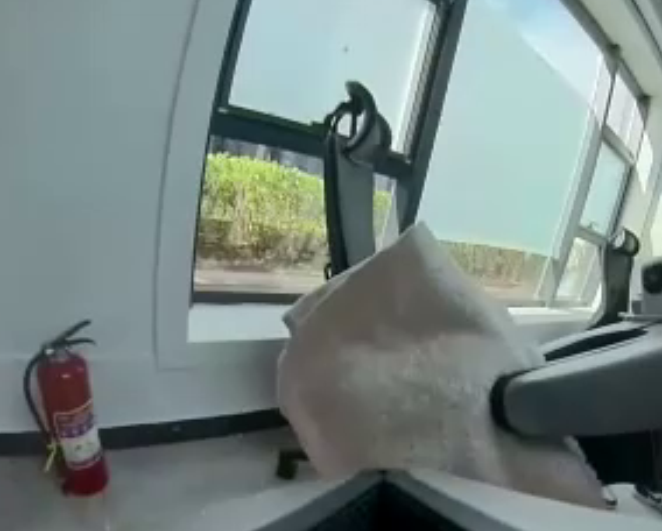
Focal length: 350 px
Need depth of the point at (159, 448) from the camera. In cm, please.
105.5
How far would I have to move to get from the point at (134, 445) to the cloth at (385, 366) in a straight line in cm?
124.8
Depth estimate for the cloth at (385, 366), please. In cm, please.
14.1
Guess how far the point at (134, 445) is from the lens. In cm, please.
102.5
